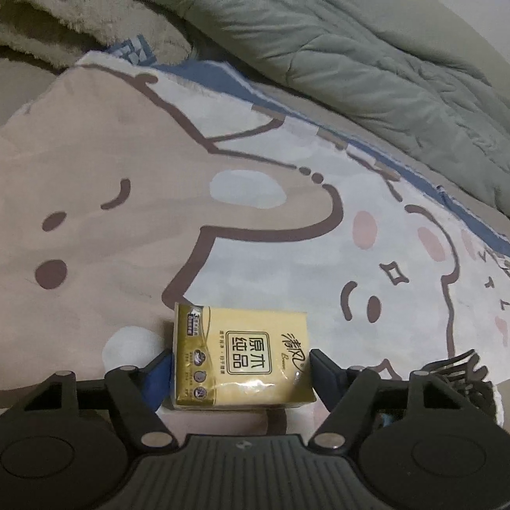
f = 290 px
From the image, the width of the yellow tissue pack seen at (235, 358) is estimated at 0.066 m.
